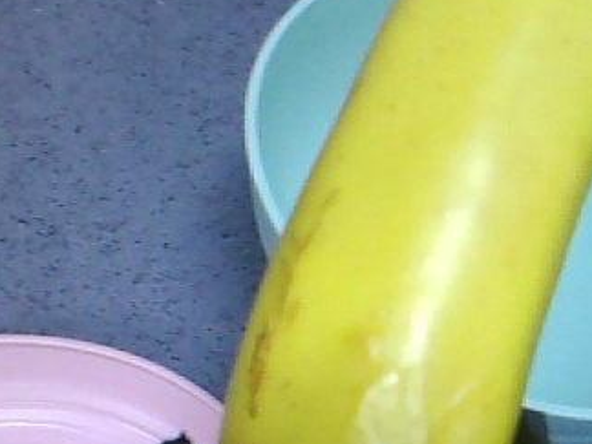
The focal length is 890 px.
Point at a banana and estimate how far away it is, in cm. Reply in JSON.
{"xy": [375, 395], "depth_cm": 10.2}
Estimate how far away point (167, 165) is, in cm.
38.4
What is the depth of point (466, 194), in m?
0.11
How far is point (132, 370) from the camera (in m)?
0.30
